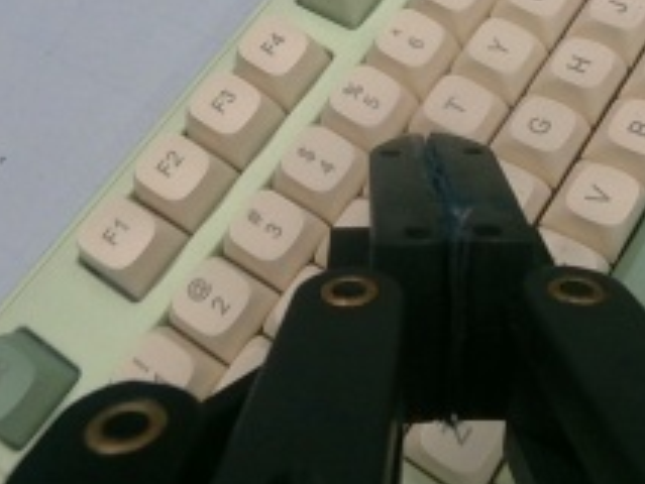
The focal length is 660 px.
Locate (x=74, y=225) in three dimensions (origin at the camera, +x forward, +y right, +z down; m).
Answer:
(0.160, -0.057, -0.004)

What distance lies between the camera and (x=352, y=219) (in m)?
0.14

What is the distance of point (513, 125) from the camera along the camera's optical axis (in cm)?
14.3

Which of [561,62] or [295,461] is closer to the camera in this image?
[295,461]

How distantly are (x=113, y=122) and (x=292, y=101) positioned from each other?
0.08m

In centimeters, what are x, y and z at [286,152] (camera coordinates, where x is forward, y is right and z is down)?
(14.8, -0.8, -2.0)

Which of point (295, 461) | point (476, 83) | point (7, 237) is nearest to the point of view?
point (295, 461)

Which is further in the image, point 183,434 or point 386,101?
point 386,101

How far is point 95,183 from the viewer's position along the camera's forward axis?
205 millimetres

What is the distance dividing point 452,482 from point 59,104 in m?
0.17

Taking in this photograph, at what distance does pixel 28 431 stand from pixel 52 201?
0.08 m

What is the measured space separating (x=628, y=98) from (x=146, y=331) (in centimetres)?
11.9

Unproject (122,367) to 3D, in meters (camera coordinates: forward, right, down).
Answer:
(0.137, -0.040, 0.025)

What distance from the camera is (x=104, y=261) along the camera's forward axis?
14.6 cm

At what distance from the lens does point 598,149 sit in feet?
0.45

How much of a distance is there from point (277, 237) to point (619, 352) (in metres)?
0.09

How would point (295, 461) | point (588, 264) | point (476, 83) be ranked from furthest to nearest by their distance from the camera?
point (476, 83)
point (588, 264)
point (295, 461)

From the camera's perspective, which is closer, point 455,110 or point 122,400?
point 122,400

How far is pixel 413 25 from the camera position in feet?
0.51

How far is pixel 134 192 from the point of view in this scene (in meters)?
0.16

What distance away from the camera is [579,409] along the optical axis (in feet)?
0.20

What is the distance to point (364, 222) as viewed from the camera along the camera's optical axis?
141 millimetres

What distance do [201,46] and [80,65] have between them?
0.04 m
